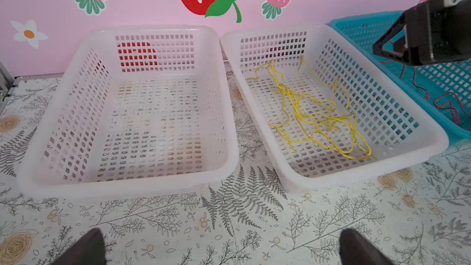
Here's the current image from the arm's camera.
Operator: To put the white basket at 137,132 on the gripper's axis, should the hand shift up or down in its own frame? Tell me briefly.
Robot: Go down.
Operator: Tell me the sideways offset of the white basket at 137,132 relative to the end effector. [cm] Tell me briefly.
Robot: Close to 15.7 cm to the left.
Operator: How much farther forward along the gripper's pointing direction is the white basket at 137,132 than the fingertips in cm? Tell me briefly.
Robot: It's 32.1 cm.
